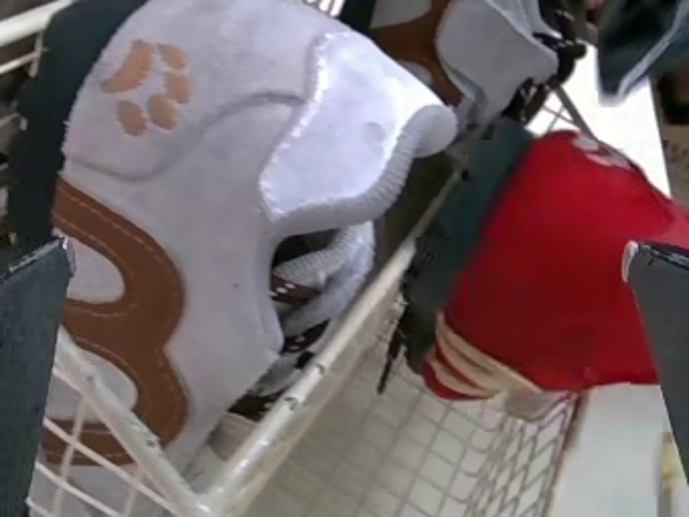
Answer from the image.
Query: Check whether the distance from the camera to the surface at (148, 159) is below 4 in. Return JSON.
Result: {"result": false}
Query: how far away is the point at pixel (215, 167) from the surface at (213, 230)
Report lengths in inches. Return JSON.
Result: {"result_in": 0.4}
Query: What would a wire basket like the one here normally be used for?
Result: It is normally used for holding and storing or displaying items.
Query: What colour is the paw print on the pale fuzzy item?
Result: Orange-brown
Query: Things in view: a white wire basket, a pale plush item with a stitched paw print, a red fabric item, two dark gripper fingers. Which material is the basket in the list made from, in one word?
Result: Wire
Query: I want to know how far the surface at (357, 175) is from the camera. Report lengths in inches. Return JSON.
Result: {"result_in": 5.2}
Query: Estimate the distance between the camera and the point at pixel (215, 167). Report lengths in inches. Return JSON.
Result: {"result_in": 5.2}
